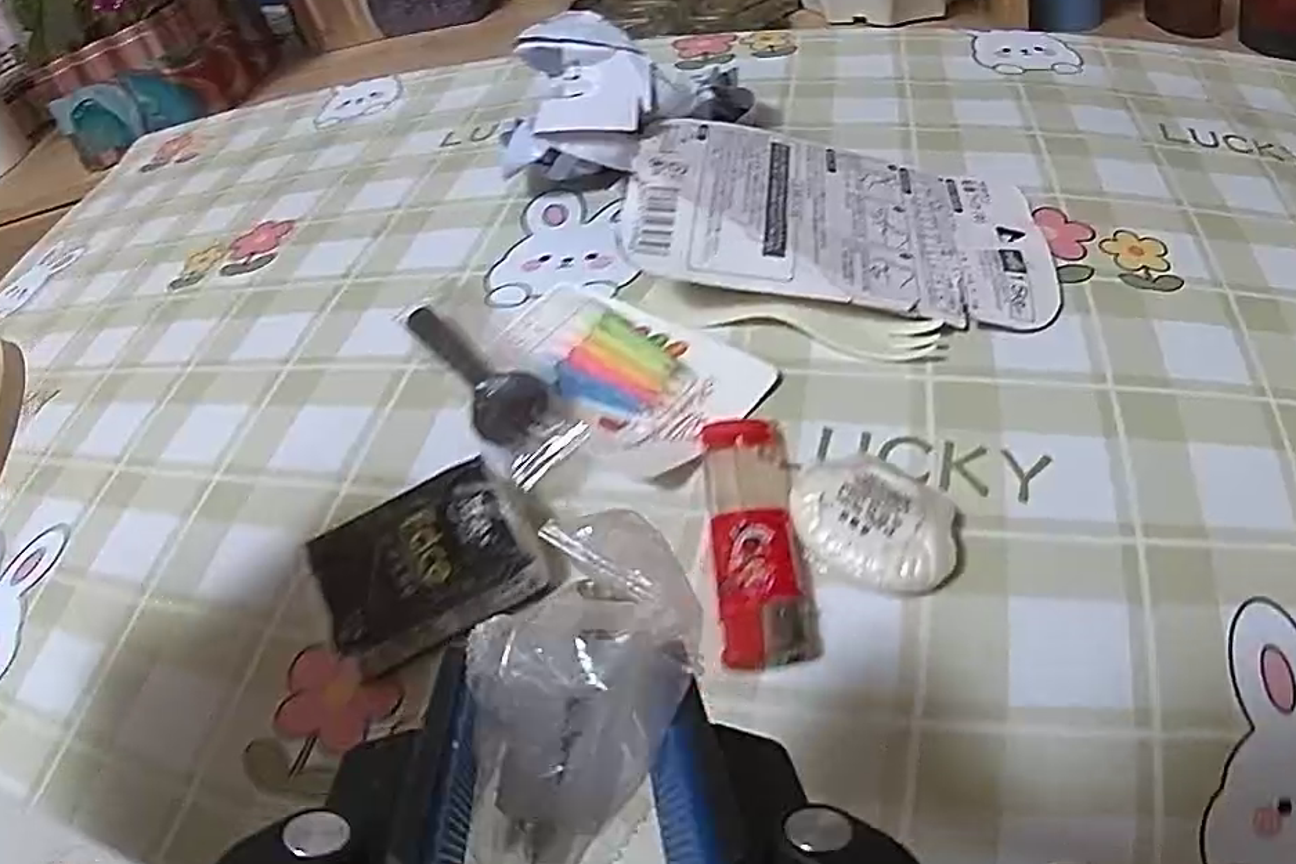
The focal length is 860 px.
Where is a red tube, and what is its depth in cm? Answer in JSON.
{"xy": [754, 568], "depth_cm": 22.4}
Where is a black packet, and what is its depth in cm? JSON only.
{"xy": [429, 568], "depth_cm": 24.5}
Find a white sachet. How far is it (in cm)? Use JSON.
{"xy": [878, 527], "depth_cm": 21.7}
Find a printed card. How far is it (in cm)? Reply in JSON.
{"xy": [837, 227], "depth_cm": 30.2}
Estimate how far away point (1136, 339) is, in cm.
25.2
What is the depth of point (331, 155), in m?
0.52
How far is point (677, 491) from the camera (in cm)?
26.1
